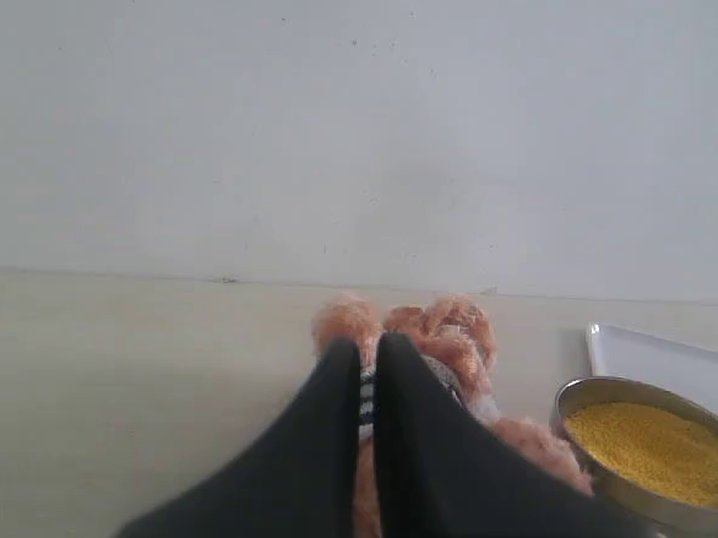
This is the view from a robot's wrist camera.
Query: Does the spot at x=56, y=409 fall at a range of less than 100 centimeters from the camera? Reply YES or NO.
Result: YES.
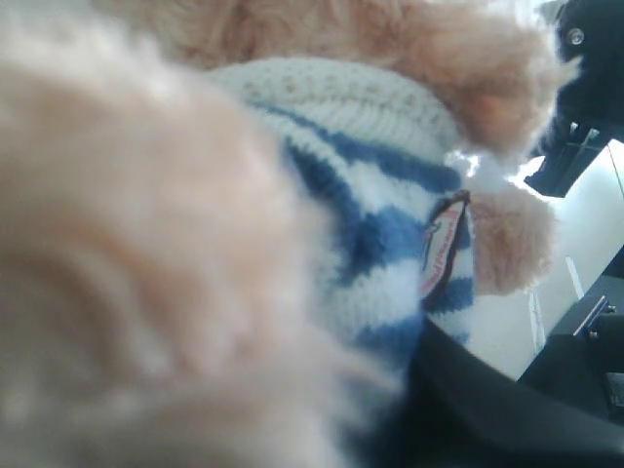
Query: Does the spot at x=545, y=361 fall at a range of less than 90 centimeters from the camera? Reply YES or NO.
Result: YES.
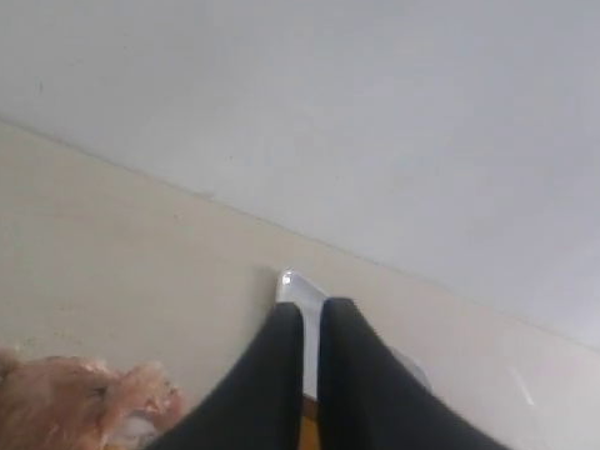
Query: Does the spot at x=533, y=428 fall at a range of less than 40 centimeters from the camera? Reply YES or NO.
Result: NO.
